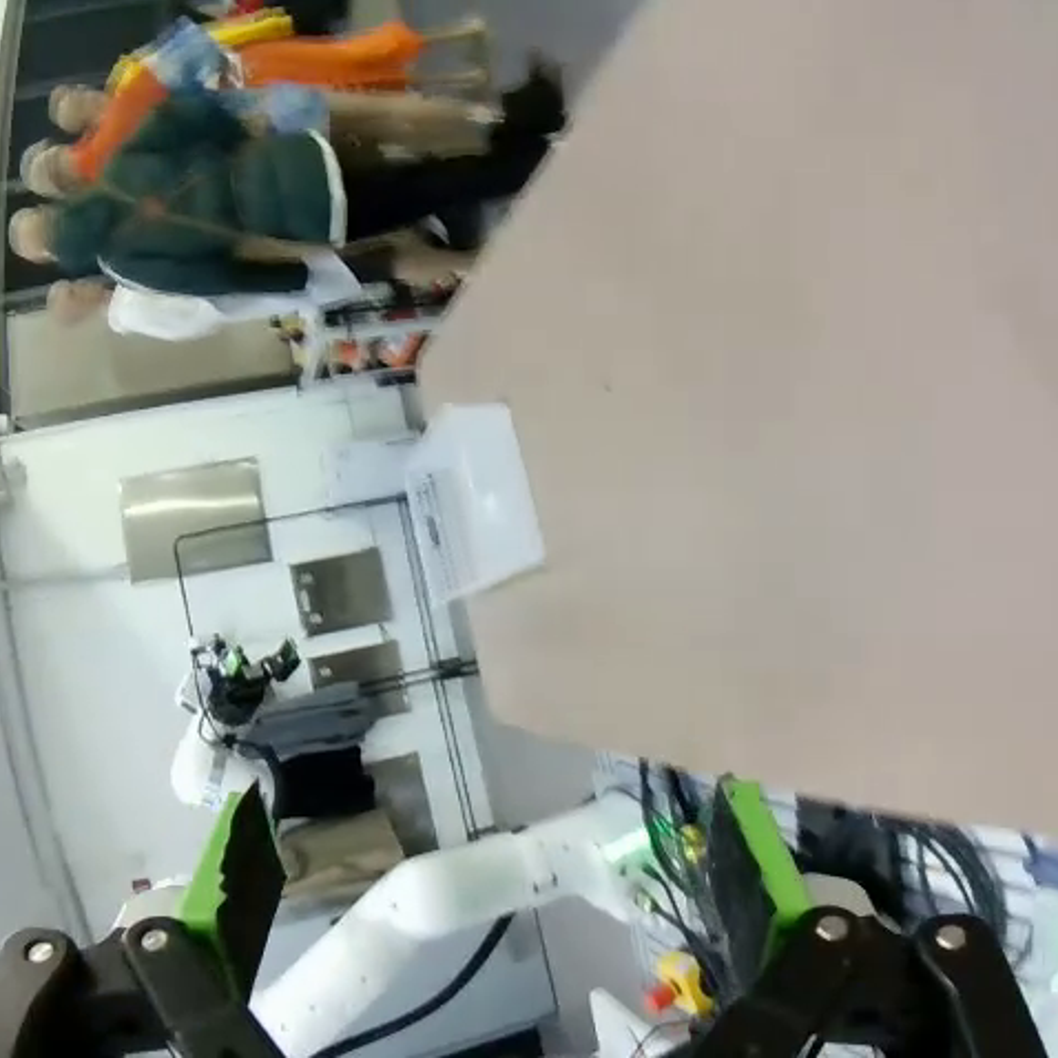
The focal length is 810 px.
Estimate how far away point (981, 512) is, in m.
0.360
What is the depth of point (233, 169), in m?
1.849
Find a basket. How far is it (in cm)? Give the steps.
Position in the image: (479, 499)
Edge pixels: (447, 407), (492, 586)
Size in the image = sqrt((492 - 447)**2 + (586 - 407)**2) = 185 px
Actual size ~ 24.4 cm
Distance from the camera = focal length * actual size / size in the image = 810 * 24.4 / 185 = 106.8 cm
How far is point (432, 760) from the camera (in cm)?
425.8
